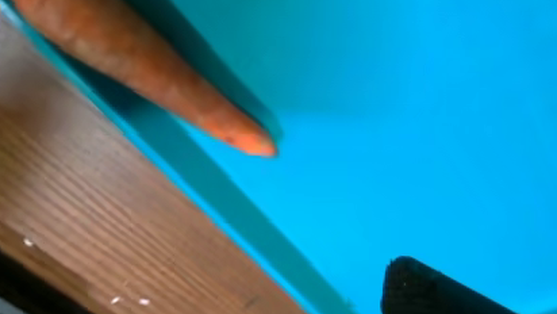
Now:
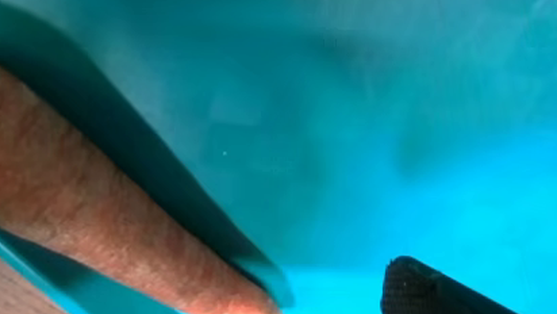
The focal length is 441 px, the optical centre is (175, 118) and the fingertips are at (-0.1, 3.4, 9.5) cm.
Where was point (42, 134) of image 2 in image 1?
[111, 3]
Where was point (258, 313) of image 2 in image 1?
[254, 133]
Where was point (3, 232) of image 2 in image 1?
[86, 68]
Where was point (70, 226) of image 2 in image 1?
[130, 58]
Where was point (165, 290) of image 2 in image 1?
[188, 107]
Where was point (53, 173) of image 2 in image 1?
[119, 25]
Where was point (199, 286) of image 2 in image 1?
[212, 107]
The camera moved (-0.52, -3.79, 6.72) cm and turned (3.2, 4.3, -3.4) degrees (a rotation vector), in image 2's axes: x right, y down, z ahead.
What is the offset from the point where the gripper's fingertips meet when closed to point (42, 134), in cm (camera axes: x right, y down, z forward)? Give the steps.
Same point in image 1: (111, 3)
Lens distortion: small
Corrected for the turn = (111, 3) rotated by (-3.2, -4.3, 3.4) degrees = (84, 23)
Parallax in y = 23 − 134 = -111 px
Pixels from centre = 23 − 118 = -95 px
Depth = (focal length × move down − pixels from centre × move ahead) ÷ parallax = (441 × (-3.79) − (-95) × 6.72) ÷ (-111) = (-1671.39 − (-638.4)) ÷ (-111) = -1032.99 ÷ (-111) = 9.3 cm
Right of the camera = (x − centre x) × depth ÷ focal length = (42 − 175) × 9.3 ÷ 441 = -2.8 cm
Down from the camera = (y − centre y) × depth ÷ focal length = (134 − 118) × 9.3 ÷ 441 = 0.3 cm
Offset = (right, down, depth) − fingertips = (-2.8, 0.3, 9.3) − (-0.1, 3.4, 9.5) = (-2.7, -3.1, -0.2) cm
Between the fingers? no
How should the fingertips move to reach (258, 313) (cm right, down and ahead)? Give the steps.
Same point in image 1: (254, 133)
Lens distortion: small
Corrected for the turn = (254, 133) rotated by (-3.2, -4.3, 3.4) degrees = (219, 161)
Parallax in y = 161 − 313 = -152 px
Pixels from centre = 161 − 118 = 43 px
Depth = (focal length × move down − pixels from centre × move ahead) ÷ parallax = (441 × (-3.79) − 43 × 6.72) ÷ (-152) = (-1671.39 − 288.96) ÷ (-152) = -1960.35 ÷ (-152) = 12.9 cm
Right of the camera = (x − centre x) × depth ÷ focal length = (258 − 175) × 12.9 ÷ 441 = 2.4 cm
Down from the camera = (y − centre y) × depth ÷ focal length = (313 − 118) × 12.9 ÷ 441 = 5.7 cm
Offset = (right, down, depth) − fingertips = (2.4, 5.7, 12.9) − (-0.1, 3.4, 9.5) = (2.5, 2.3, 3.4) cm
Between the fingers? no
